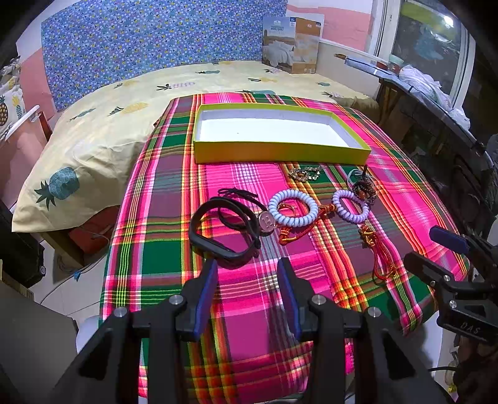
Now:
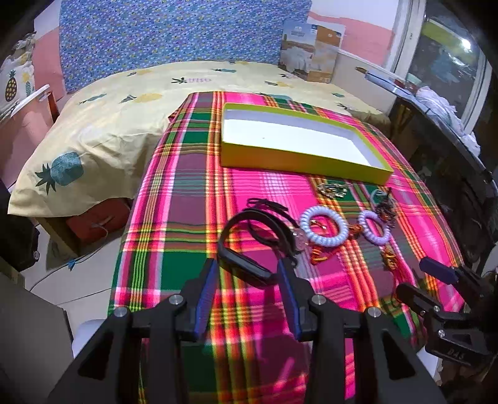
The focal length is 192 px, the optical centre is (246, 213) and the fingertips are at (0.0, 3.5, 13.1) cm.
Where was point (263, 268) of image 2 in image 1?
[228, 250]
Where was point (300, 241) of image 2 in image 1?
[267, 223]
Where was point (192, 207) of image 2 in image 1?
[169, 202]
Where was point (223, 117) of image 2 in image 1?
[199, 118]
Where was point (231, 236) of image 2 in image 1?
[203, 224]
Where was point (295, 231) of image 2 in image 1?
[260, 214]
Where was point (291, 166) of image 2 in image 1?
[263, 156]
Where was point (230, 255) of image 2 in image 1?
[201, 240]
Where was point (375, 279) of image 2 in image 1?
[352, 257]
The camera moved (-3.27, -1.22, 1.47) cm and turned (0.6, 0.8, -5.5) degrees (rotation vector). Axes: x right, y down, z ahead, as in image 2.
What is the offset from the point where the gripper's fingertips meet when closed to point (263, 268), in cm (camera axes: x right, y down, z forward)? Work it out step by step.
Match in image 1: (228, 250)
Lens distortion: small
Without the rotation = (228, 250) rotated by (-0.6, -0.8, 5.5) degrees = (222, 250)
Disparity in x = 222 - 263 = -41 px
Pixels from centre = 222 - 246 = -24 px
Depth = (focal length * move right - pixels from centre * move ahead) / disparity = (192 * (-3.27) - (-24) * 1.47) / (-41) = (-627.84 - (-35.28)) / (-41) = -592.56 / (-41) = 14.5 cm
Right of the camera = (x - centre x) * depth / focal length = (263 - 246) * 14.5 / 192 = 1.3 cm
Down from the camera = (y - centre y) * depth / focal length = (268 - 213) * 14.5 / 192 = 4.2 cm
From the fingertips = (right, down, depth) - fingertips = (1.3, 4.2, 14.5) - (0.0, 3.5, 13.1) = (1.3, 0.7, 1.4) cm
Would the fingertips close on that exact spot? maybe
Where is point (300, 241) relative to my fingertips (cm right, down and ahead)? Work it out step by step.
Match in image 1: (267, 223)
Lens distortion: small
Without the rotation = (267, 223) rotated by (-0.6, -0.8, 5.5) degrees = (263, 227)
Disparity in x = 263 - 300 = -37 px
Pixels from centre = 263 - 246 = 17 px
Depth = (focal length * move right - pixels from centre * move ahead) / disparity = (192 * (-3.27) - 17 * 1.47) / (-37) = (-627.84 - 24.99) / (-37) = -652.83 / (-37) = 17.6 cm
Right of the camera ~ 5.2 cm
Down from the camera ~ 2.7 cm
From the fingertips = (right, down, depth) - fingertips = (5.2, 2.7, 17.6) - (0.0, 3.5, 13.1) = (5.2, -0.8, 4.5) cm
Would the fingertips close on that exact spot? no
